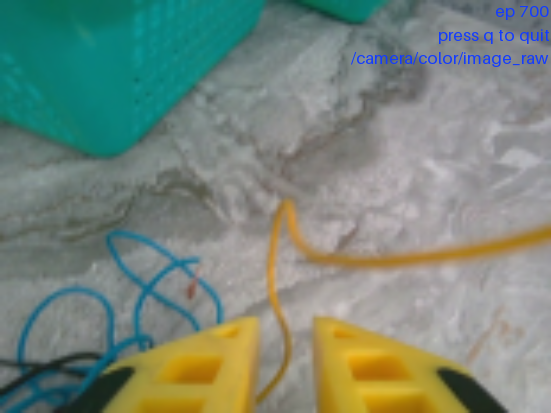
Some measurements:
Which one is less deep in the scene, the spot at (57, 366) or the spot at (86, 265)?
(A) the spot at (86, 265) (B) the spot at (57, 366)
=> (B)
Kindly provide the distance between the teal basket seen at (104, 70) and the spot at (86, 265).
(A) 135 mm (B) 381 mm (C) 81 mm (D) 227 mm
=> (C)
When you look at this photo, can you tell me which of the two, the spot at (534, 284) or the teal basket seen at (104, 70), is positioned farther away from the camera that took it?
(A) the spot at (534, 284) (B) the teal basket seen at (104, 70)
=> (A)
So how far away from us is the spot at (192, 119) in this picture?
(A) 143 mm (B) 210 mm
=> (B)
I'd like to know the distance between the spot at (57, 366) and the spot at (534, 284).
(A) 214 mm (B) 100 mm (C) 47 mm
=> (A)
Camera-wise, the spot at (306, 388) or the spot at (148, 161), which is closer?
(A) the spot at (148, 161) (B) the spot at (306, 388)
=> (B)
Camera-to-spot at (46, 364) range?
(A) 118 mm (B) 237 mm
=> (A)
